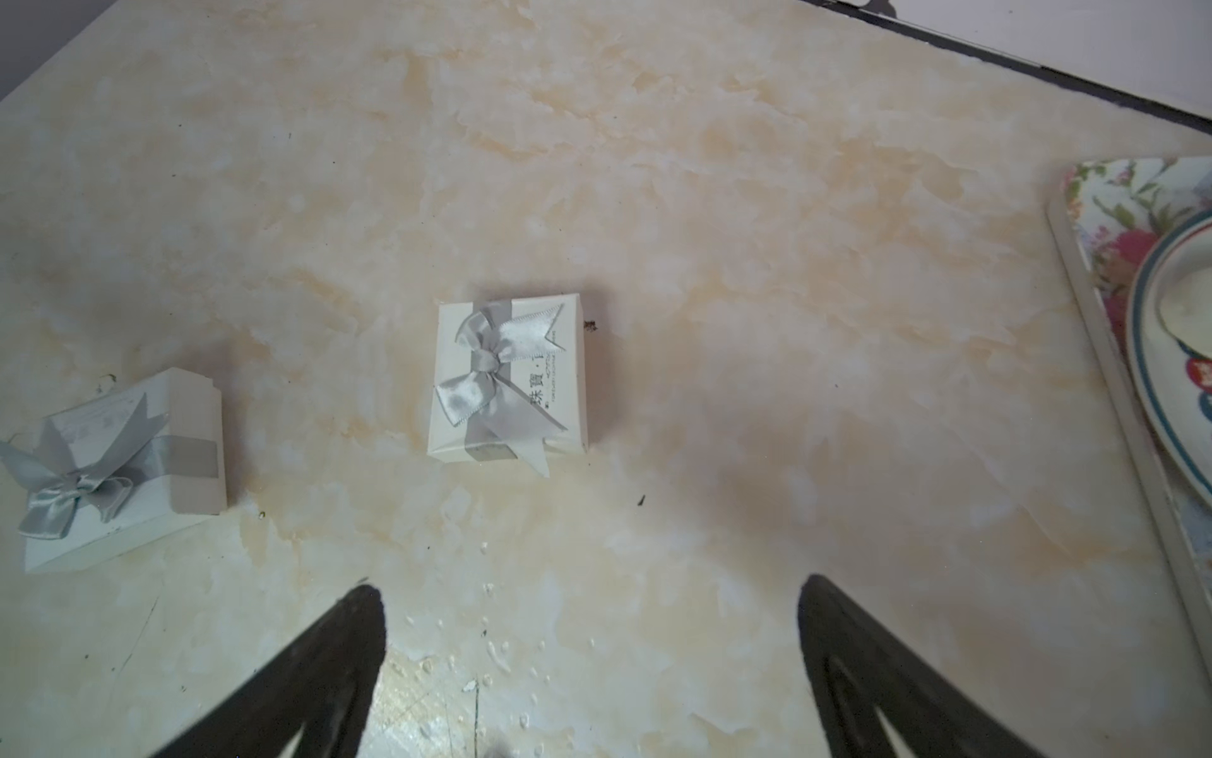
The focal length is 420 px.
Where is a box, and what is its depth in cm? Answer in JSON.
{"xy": [549, 377], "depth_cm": 21.2}
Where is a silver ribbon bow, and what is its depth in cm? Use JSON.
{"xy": [481, 393], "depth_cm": 21.1}
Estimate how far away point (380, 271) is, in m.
0.276
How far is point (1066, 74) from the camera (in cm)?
28.8
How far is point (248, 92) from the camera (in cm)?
33.7
